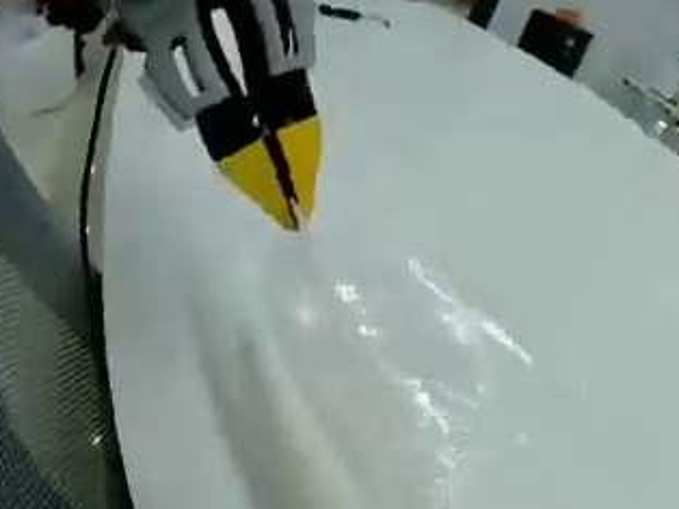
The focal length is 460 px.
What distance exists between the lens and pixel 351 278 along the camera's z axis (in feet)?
0.984

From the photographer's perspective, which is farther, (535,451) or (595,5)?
(595,5)

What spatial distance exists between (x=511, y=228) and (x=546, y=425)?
0.690ft

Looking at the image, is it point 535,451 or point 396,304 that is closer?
point 535,451

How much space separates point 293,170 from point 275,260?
0.374 feet

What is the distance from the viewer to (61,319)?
235 millimetres

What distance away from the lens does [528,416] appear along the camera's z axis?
23.7cm

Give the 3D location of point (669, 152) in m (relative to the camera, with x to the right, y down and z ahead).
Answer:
(0.810, -0.287, 0.908)

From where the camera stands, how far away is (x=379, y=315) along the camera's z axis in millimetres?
279

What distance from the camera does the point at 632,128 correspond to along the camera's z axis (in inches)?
37.63

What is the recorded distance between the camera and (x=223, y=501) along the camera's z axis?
175 mm

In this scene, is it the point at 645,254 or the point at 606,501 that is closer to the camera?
the point at 606,501

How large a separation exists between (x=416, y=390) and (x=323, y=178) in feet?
0.698

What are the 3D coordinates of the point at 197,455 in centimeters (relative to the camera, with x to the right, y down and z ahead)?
(-6.9, 8.9, 18.9)

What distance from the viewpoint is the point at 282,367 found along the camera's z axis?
0.237 metres

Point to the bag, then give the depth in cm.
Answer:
[414,332], 27.3 cm

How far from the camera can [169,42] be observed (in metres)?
0.157

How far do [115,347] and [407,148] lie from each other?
356 millimetres
